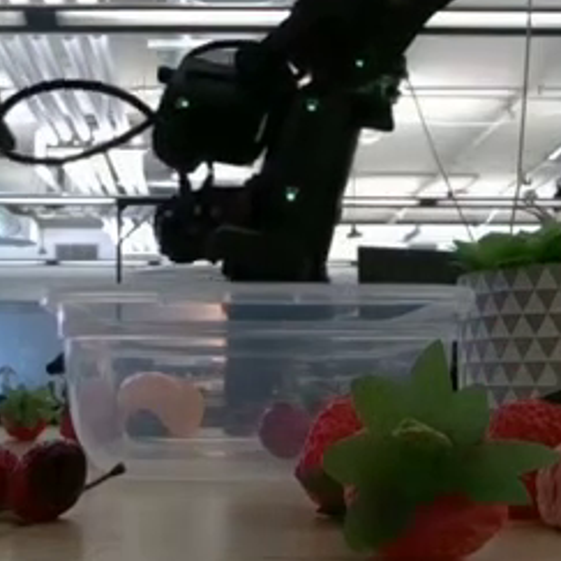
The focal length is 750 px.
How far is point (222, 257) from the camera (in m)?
0.406
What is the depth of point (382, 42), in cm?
47.9
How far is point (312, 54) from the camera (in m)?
0.481
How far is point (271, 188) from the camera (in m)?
0.476
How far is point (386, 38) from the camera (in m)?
0.478
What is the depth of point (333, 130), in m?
0.474
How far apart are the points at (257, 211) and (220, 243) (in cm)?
8.1
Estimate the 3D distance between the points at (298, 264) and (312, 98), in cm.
13.5
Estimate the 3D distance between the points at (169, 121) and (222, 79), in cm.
4.5
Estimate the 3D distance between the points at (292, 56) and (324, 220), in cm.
10.4
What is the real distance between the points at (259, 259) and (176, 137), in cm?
15.0
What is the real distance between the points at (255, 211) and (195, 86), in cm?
9.6
